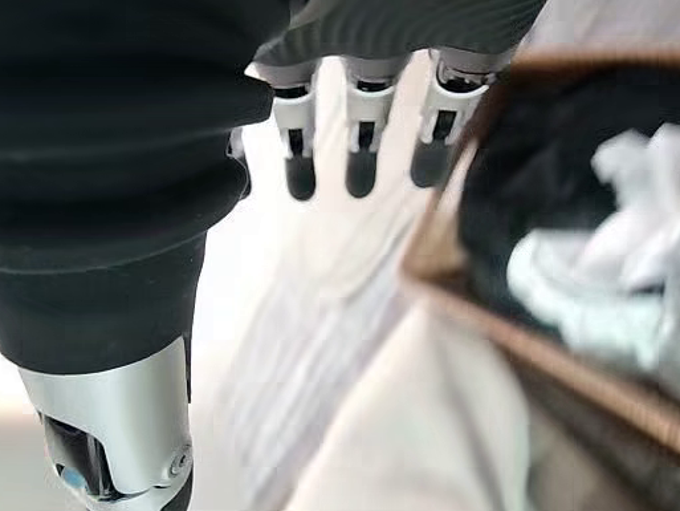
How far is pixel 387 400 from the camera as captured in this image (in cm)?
41.6

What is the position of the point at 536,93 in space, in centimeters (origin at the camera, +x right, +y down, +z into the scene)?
(21.2, -17.4, 49.5)

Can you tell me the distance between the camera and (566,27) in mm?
744

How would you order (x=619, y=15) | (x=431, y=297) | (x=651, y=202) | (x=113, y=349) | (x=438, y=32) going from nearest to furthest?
(x=113, y=349) < (x=438, y=32) < (x=651, y=202) < (x=431, y=297) < (x=619, y=15)

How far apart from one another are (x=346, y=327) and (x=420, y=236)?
0.427 metres

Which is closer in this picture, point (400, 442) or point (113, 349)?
point (113, 349)

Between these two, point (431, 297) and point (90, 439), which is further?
point (431, 297)

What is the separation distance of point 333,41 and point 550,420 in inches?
16.82

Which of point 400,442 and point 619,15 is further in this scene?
point 619,15

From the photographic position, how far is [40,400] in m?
0.071

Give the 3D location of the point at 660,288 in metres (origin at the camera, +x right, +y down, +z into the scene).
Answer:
(0.236, 0.026, 0.329)

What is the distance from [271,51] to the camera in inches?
3.74

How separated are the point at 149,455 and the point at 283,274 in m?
1.098

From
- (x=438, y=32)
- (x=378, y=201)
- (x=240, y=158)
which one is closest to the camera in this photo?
(x=438, y=32)

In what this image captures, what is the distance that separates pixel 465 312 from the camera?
45.9 cm

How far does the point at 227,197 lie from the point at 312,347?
958 mm

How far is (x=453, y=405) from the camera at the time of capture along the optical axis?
0.403 metres

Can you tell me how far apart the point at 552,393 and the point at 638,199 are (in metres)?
0.202

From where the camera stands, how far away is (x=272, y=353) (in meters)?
1.121

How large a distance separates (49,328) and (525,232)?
44.7cm

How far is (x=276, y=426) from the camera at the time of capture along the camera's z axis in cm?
103.9

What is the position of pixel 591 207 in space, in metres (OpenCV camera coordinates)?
(0.221, -0.041, 0.396)

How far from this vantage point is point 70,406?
2.80 inches
